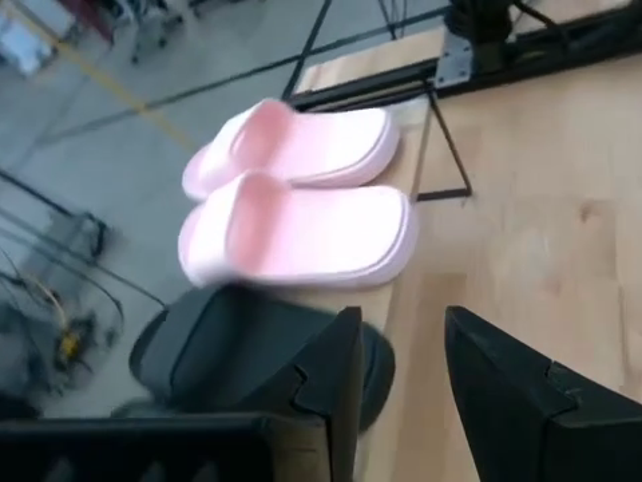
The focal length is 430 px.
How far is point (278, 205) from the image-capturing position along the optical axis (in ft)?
1.247

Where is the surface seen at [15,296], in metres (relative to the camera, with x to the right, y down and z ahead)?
(-1.745, 0.320, 2.631)

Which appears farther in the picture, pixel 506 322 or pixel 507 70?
pixel 507 70

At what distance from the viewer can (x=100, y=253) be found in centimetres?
271.2

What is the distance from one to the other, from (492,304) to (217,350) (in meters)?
0.272

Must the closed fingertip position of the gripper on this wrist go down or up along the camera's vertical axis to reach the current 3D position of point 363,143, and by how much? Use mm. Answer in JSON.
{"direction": "up", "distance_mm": 104}

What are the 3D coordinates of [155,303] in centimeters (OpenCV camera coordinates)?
(-79.8, 30.4, 218.1)

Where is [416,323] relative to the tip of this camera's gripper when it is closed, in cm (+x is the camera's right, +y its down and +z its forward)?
(8.3, 6.9, 35.0)

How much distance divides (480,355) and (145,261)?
2.541m

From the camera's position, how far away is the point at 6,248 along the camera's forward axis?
297.3 cm

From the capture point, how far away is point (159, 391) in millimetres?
308

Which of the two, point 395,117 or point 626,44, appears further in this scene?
point 626,44

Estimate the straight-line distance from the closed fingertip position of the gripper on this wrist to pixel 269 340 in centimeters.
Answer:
22.1

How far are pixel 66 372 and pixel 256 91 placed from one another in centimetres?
187.5

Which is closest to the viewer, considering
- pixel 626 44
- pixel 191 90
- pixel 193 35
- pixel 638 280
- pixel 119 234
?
pixel 638 280

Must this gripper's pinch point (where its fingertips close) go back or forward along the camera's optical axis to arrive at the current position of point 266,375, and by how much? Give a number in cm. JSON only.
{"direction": "forward", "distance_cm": 19.2}

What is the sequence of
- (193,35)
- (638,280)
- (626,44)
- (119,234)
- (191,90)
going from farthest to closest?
(193,35) → (191,90) → (119,234) → (626,44) → (638,280)

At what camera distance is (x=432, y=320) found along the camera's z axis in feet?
1.480

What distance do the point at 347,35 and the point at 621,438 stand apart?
9.166 feet

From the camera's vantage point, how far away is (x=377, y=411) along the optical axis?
0.269 m

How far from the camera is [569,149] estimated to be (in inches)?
18.86

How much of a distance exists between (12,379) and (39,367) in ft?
0.388

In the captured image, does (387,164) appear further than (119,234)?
No

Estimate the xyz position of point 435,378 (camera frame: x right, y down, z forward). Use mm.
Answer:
(113, 135, 417)

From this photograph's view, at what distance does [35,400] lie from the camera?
226.7 centimetres

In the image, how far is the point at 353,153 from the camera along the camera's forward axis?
37.6cm

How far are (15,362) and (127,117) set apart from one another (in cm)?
211.0
